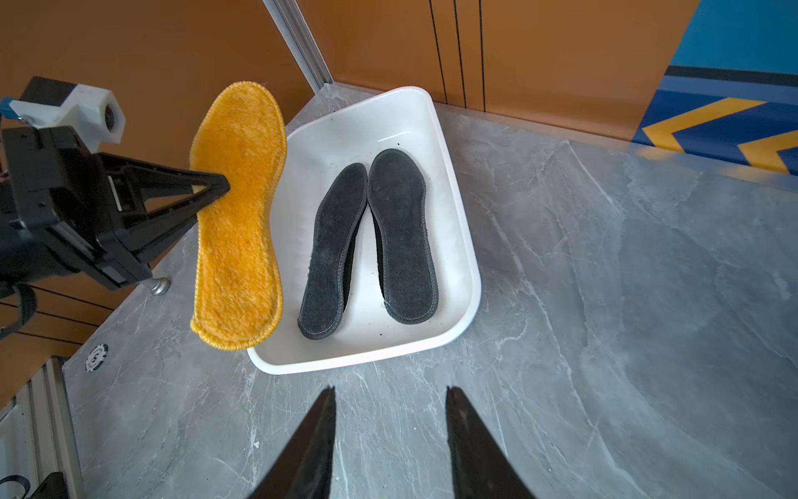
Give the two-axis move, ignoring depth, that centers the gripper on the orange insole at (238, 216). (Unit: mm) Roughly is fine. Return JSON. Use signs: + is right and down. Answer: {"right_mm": -130, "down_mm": -1}
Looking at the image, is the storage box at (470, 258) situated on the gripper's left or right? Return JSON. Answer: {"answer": "right"}
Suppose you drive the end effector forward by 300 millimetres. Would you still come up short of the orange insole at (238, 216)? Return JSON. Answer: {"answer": false}
